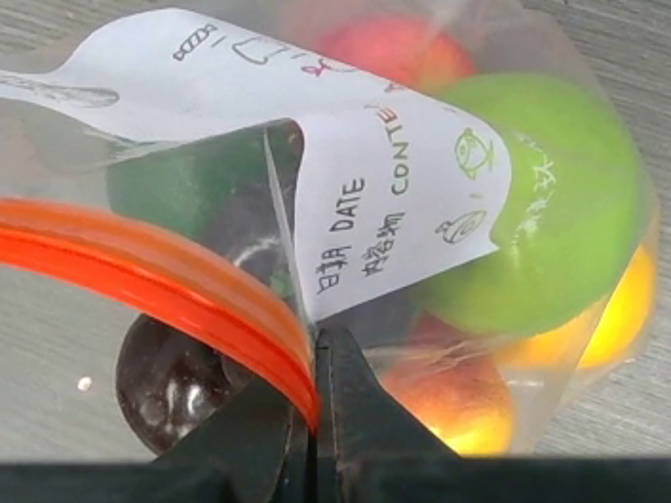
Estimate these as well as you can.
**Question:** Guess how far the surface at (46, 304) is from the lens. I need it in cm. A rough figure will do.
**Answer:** 38 centimetres

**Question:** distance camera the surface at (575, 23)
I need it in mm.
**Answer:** 306 millimetres

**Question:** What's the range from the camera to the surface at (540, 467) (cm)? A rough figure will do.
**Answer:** 3 centimetres

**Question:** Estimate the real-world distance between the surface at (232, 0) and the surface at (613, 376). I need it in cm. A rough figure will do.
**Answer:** 24 centimetres

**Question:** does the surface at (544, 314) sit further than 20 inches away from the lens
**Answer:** no

